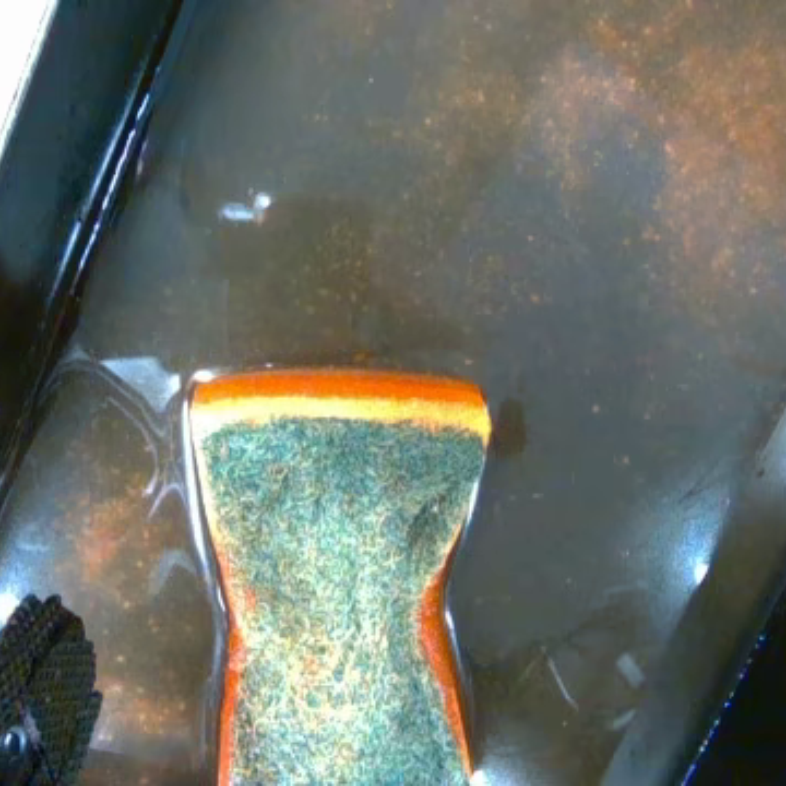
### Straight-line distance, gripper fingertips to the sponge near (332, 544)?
39 millimeters

